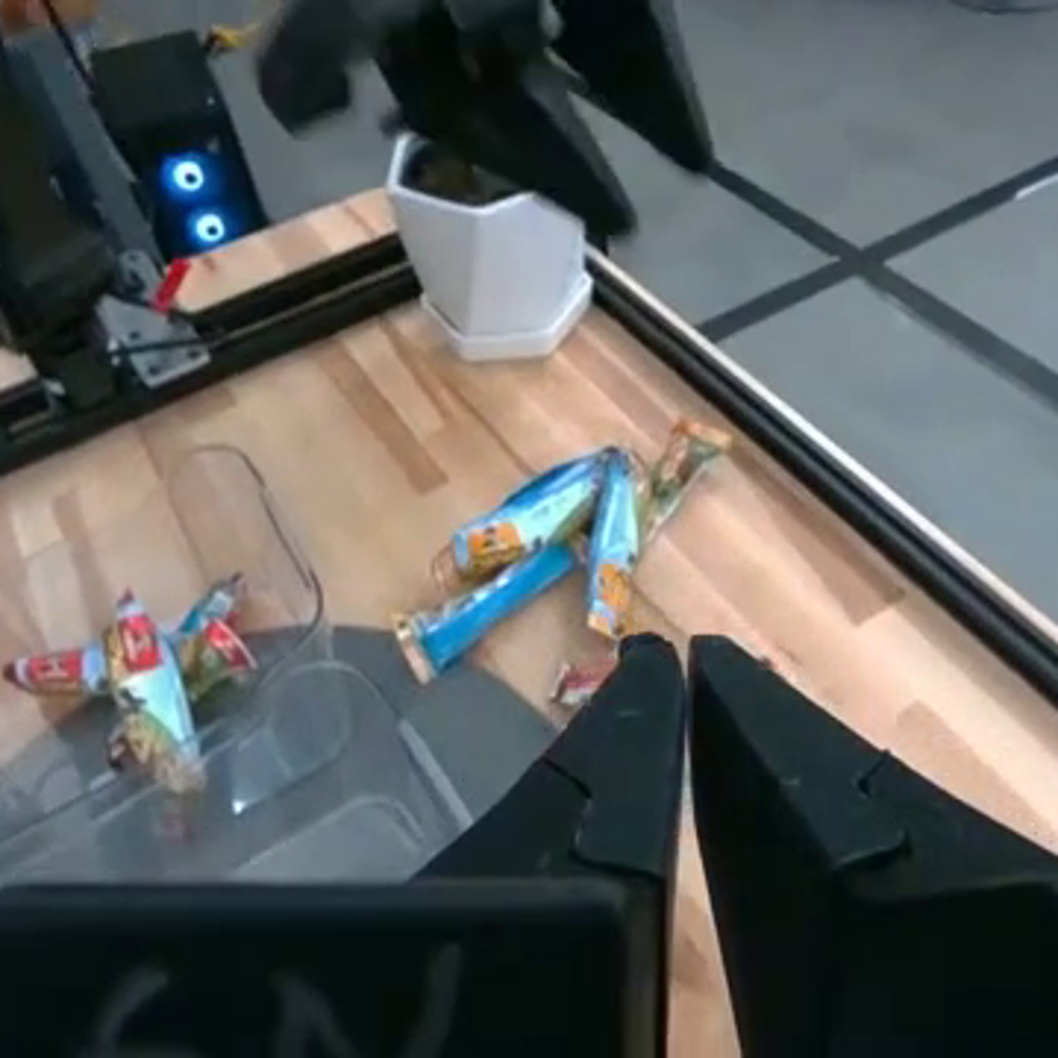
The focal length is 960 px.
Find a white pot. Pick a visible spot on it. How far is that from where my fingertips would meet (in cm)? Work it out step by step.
Where the fingertips would meet: pixel (701, 684), depth ~ 10.9 cm
White pot: pixel (501, 254), depth ~ 64.6 cm
Ahead = object depth - fingertip depth = 64.6 - 10.9 = 53.7 cm
Right of the fingertips ~ -8.3 cm
Down from the fingertips ~ -19.8 cm
Distance = sqrt(ahead**2 + right**2 + down**2) = sqrt(53.7**2 + (-8.3)**2 + (-19.8)**2) = 57.8 cm
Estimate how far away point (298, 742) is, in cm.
52.3
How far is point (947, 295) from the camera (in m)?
2.101
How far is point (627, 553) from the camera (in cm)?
55.2
